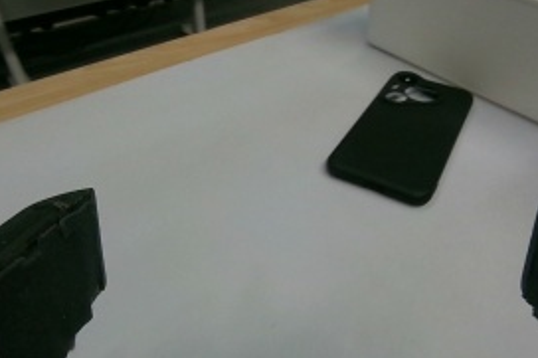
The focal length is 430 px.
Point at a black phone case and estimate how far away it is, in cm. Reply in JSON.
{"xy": [390, 155], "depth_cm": 31.4}
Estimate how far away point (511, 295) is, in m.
0.240
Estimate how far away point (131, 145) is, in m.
0.334
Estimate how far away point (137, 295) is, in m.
0.235
